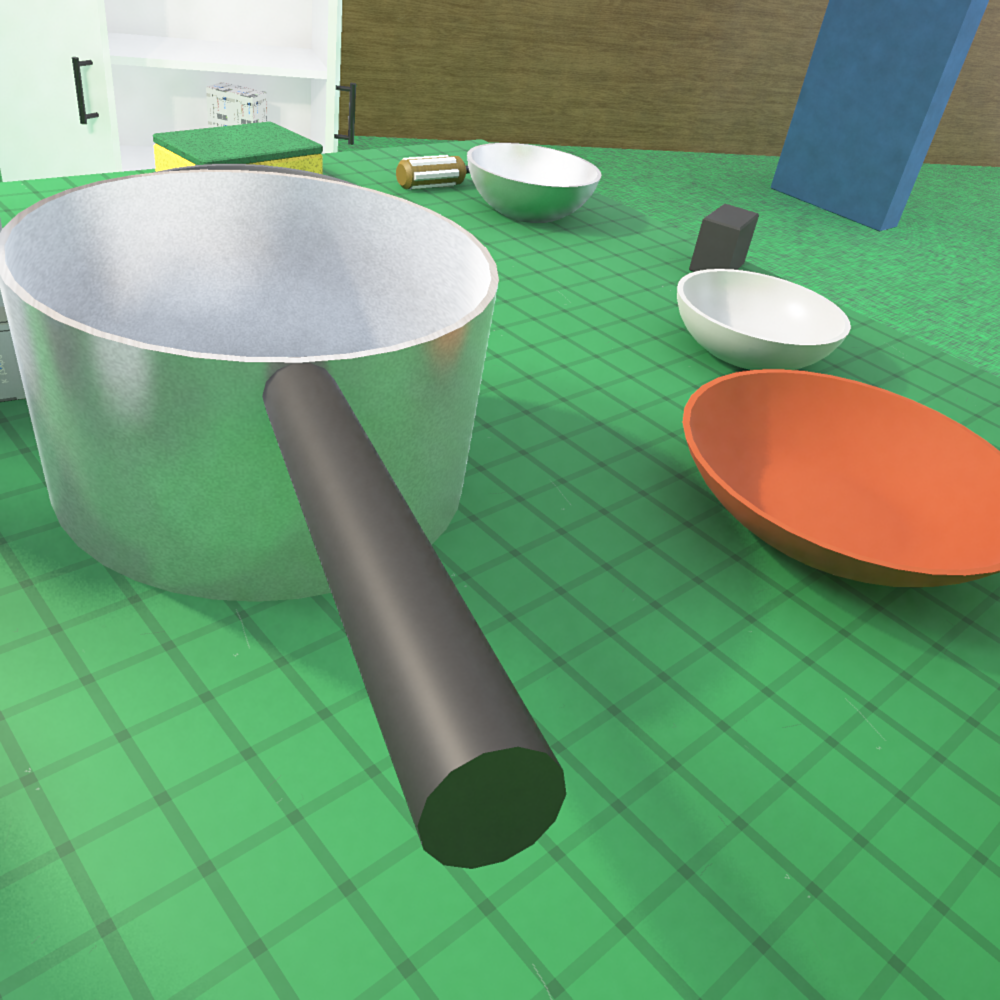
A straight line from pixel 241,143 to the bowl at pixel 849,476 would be 465 millimeters long.
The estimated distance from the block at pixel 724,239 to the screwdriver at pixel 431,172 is 228 millimeters.
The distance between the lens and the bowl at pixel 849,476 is 426 millimeters.
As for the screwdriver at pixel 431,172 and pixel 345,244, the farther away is the screwdriver at pixel 431,172.
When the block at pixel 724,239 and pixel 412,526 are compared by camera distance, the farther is the block at pixel 724,239.
